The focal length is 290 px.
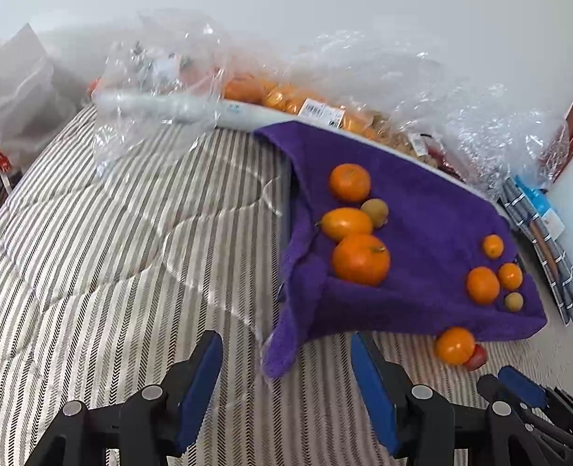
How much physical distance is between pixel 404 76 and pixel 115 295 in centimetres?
47.1

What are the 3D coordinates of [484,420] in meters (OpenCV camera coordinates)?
(0.059, 0.053, 0.055)

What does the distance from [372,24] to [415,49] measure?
0.269 feet

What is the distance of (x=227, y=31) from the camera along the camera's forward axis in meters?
0.347

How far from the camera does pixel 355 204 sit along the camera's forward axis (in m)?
0.275

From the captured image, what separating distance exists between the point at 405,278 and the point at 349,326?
0.081 metres

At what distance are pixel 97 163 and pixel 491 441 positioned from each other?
281 millimetres

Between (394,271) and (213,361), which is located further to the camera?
(394,271)

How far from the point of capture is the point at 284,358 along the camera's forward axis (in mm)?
141

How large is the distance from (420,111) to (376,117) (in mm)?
76

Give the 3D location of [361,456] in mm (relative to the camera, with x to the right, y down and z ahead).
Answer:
(45, 131, 128)

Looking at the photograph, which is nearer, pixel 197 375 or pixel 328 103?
pixel 197 375

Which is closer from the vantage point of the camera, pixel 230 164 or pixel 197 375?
pixel 197 375

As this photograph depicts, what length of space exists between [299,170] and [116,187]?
0.160 m

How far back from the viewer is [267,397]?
14.2cm

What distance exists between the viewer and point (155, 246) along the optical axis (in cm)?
18.9

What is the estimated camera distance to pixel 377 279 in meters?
0.189

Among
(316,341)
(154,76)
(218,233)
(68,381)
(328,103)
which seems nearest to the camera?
(68,381)

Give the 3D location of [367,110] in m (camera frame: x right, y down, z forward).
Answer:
(0.121, -0.186, 0.391)

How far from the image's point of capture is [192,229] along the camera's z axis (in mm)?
208

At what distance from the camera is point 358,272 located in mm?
186

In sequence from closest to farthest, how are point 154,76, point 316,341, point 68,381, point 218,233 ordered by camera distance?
point 68,381
point 316,341
point 218,233
point 154,76

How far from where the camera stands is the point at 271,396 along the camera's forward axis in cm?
14.4
